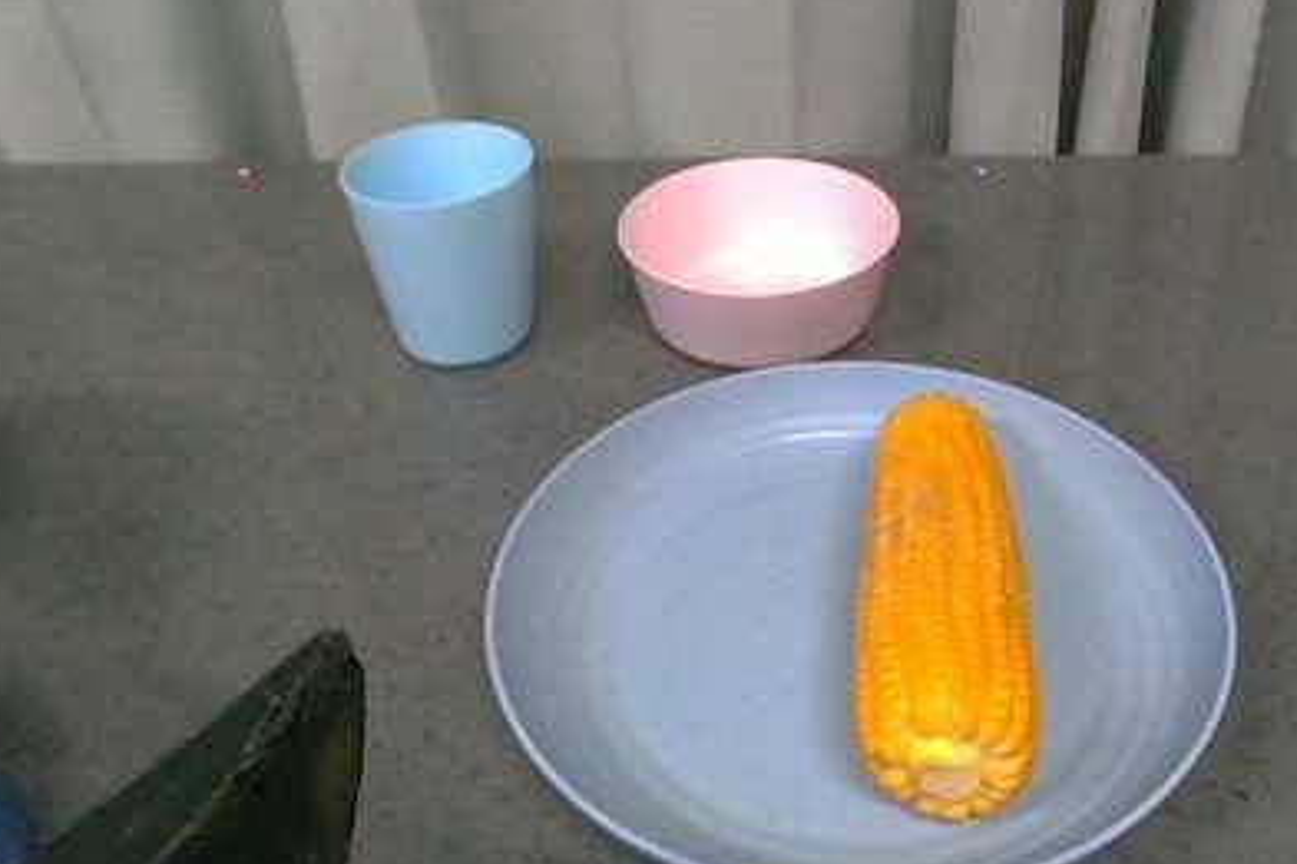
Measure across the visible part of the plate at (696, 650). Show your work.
True size ≈ 21.7 cm
Opposite edges: (484, 637), (1239, 637)
Size in the image = 1239 - 484 = 755 px
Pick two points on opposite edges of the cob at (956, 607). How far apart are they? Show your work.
True size ≈ 5.0 cm
Opposite edges: (855, 607), (1030, 607)
Size in the image = 1030 - 855 = 175 px
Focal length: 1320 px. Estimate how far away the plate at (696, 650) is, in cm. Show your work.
Distance = focal length × true size / size in the image = 1320 × 21.7 / 755 = 37.9 cm
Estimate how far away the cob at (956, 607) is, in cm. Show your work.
Distance = focal length × true size / size in the image = 1320 × 5.0 / 175 = 37.7 cm
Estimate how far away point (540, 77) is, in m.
0.726
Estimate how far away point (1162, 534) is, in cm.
42.0
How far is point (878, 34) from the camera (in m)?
0.700
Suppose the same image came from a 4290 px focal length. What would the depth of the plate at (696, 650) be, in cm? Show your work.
Distance = focal length × true size / size in the image = 4290 × 21.7 / 755 = 123.3 cm
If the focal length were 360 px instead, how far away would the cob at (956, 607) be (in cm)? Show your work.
Distance = focal length × true size / size in the image = 360 × 5.0 / 175 = 10.3 cm
